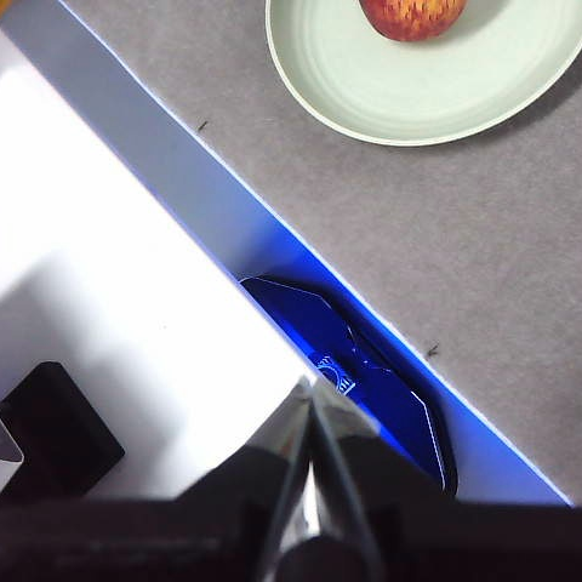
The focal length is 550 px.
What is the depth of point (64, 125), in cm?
40.8
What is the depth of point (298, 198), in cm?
35.6
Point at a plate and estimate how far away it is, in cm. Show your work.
Location: (449, 85)
Edge pixels: (278, 73), (563, 73)
Apparent size = 563 - 278 = 285 px
True size ≈ 16.7 cm
Distance from the camera = focal length × true size / apparent size = 550 × 16.7 / 285 = 32.2 cm
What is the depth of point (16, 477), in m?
0.335
